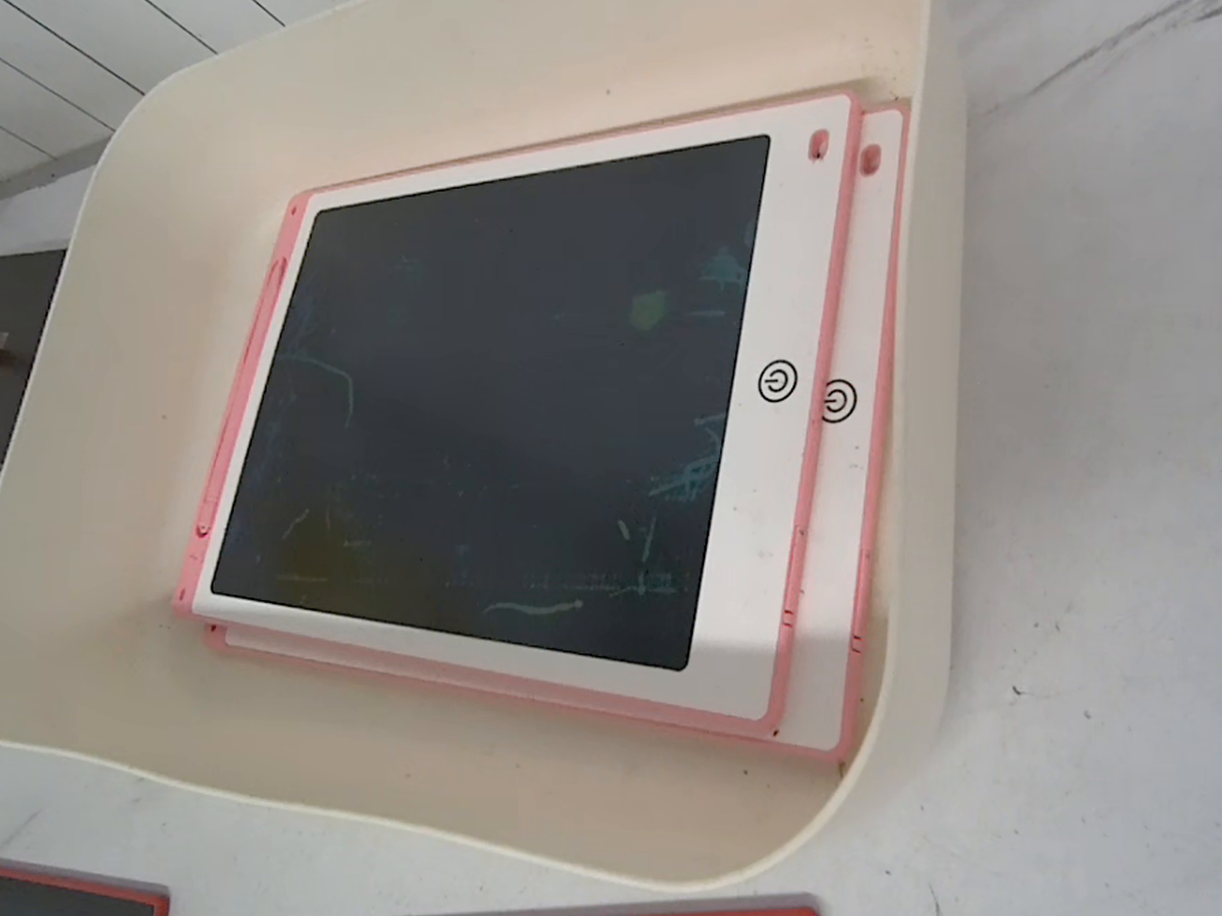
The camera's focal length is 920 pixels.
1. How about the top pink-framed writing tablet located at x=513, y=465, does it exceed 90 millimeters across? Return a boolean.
true
